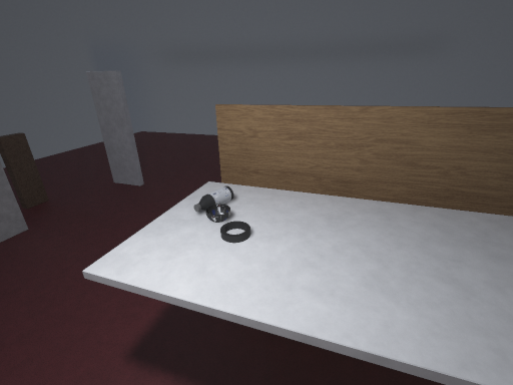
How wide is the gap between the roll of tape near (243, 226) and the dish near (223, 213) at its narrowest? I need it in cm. about 3.9 cm
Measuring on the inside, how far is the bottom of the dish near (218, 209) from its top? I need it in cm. about 3.8 cm
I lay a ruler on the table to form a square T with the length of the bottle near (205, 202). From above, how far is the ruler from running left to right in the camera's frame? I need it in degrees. about 39 deg
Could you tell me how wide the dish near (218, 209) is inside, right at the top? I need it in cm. about 9.1 cm
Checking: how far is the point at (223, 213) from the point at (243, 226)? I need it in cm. about 15.0 cm
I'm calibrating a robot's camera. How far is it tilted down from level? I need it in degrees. about 23 deg
